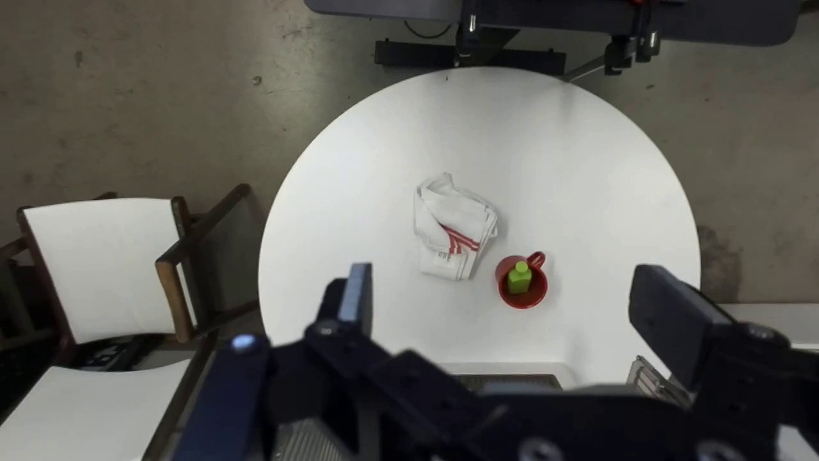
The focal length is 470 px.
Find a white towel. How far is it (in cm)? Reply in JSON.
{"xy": [456, 219], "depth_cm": 89.7}
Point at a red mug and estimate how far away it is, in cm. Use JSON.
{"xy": [521, 301], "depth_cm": 90.2}
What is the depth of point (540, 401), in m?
0.094
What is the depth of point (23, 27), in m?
1.672
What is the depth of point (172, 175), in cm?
176.5
